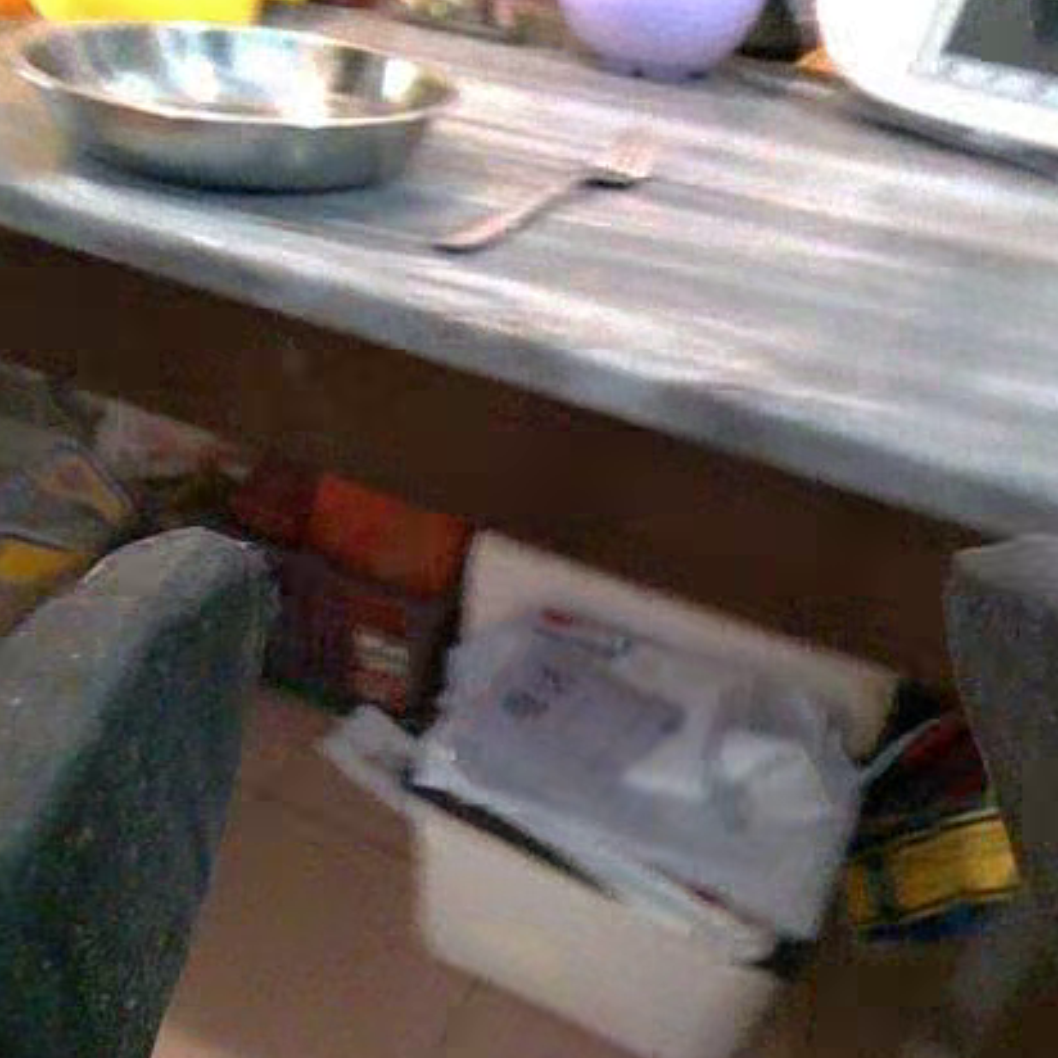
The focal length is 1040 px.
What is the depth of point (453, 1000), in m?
0.873
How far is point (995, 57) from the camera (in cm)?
57.7
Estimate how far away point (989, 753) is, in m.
0.095
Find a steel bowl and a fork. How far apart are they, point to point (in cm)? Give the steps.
Steel bowl: at (186, 80), depth ≈ 42.4 cm
Fork: at (625, 163), depth ≈ 46.0 cm
Offset in the image plane ≈ 18.4 cm
Depth offset = 46.0 - 42.4 = 3.6 cm
Straight-line distance = √(offset in the image plane² + depth offset²) = √(18.4² + 3.6²) = 18.7 cm
